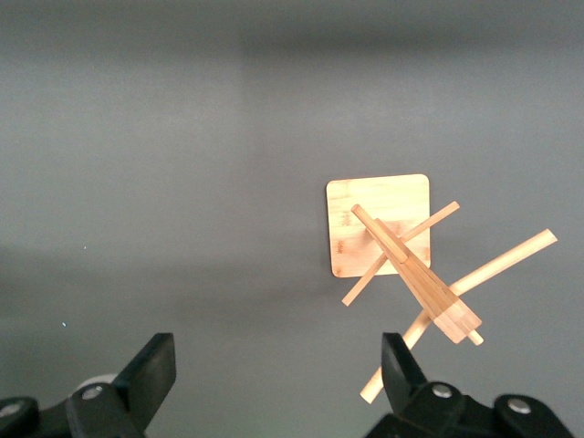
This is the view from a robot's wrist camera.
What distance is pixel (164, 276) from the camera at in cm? About 61 cm.
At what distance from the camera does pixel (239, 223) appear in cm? About 59 cm.
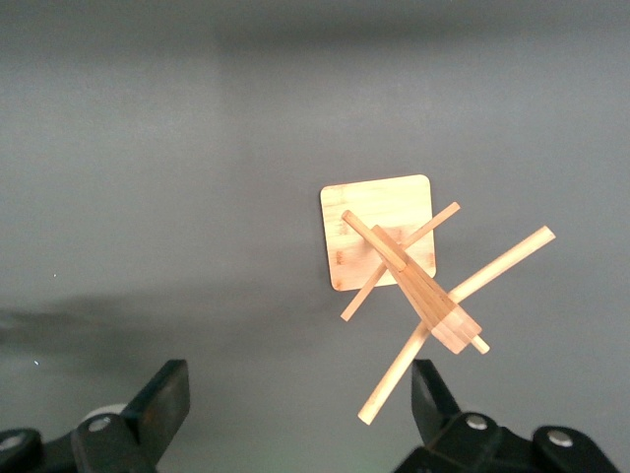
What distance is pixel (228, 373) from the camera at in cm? About 62 cm.
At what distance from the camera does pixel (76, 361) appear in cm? About 61 cm.
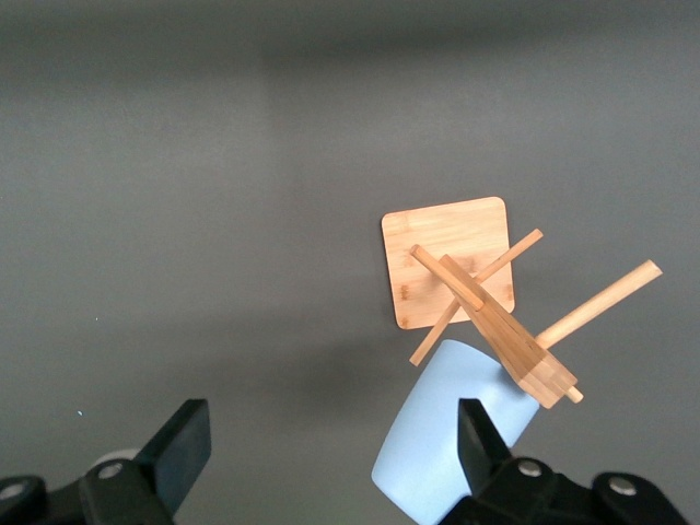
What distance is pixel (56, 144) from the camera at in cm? About 56 cm.
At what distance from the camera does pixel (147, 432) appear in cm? About 63 cm.
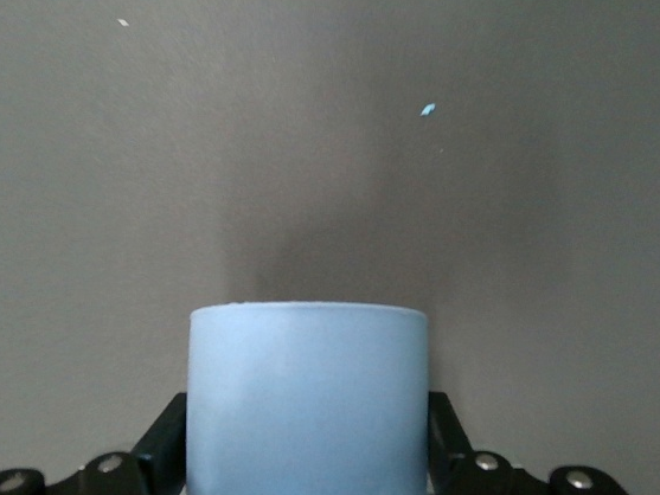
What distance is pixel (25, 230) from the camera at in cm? About 22 cm.
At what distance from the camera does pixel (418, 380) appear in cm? About 13 cm.
